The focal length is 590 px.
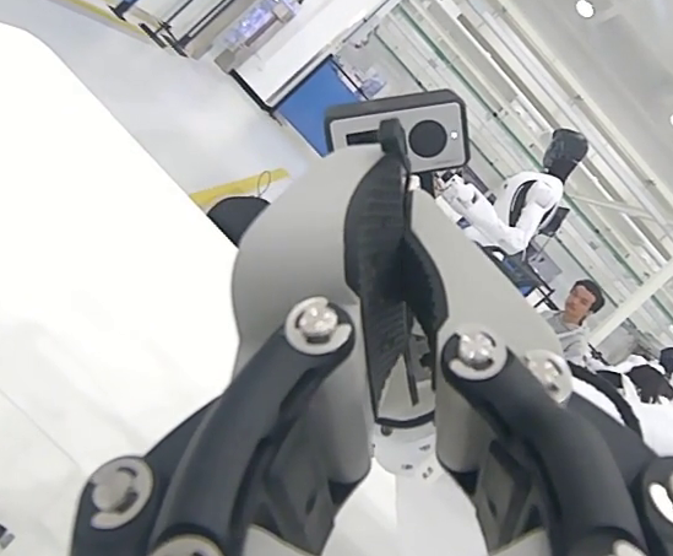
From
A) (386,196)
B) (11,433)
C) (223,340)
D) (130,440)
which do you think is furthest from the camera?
(223,340)

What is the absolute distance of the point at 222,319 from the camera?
527 millimetres

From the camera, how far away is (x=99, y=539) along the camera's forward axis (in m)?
0.075

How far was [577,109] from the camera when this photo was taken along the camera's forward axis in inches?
216.81

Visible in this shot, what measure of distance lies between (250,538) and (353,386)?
2.7cm

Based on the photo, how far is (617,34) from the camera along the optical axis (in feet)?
16.451

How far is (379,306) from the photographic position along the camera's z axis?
4.65 inches

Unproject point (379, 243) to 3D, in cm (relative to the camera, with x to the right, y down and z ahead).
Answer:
(0.9, -0.7, 11.6)

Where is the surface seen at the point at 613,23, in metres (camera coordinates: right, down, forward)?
(2.588, -2.355, 4.984)

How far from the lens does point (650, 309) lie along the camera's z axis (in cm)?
552.1

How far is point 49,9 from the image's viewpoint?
318.4 centimetres

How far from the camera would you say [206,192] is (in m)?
3.182

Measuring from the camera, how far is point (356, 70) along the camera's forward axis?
580.9cm

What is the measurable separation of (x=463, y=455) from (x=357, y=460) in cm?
1.9

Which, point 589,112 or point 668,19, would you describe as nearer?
point 668,19

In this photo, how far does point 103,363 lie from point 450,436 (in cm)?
31.0

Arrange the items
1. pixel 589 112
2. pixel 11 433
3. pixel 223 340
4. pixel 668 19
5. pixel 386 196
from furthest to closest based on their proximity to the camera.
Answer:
pixel 589 112 > pixel 668 19 > pixel 223 340 > pixel 11 433 > pixel 386 196

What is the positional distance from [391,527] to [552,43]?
5823 mm

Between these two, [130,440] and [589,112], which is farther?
[589,112]

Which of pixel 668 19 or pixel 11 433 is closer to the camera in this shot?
pixel 11 433

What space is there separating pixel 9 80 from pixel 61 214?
0.165 metres

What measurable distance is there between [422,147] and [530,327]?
180mm

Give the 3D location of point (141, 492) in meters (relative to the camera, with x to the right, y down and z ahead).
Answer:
(-0.024, 0.026, 0.079)
